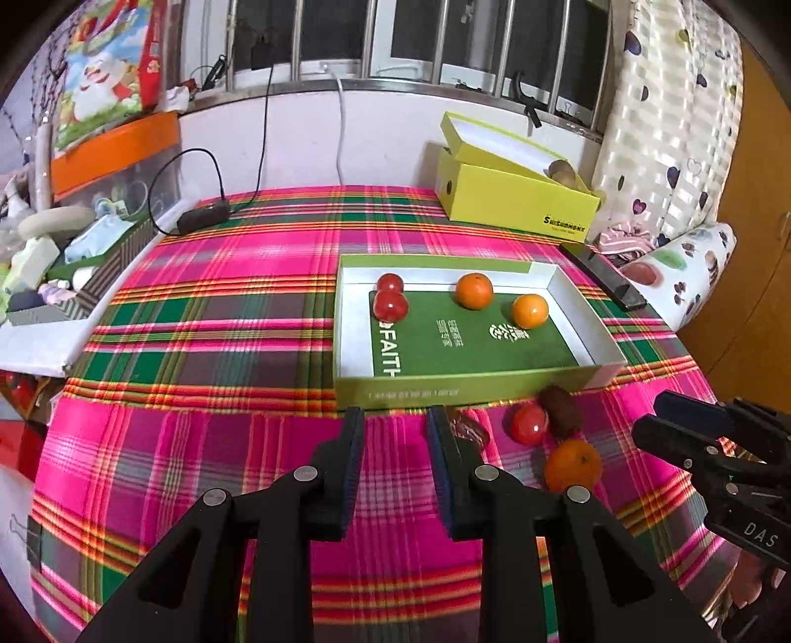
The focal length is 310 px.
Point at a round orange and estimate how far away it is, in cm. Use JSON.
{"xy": [575, 463], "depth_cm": 15.4}
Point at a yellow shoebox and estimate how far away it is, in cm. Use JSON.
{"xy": [493, 179], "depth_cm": 40.0}
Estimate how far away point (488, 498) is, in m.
0.069
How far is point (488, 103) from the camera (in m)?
0.482
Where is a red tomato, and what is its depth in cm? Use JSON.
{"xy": [391, 306], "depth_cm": 25.5}
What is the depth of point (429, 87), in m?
0.457
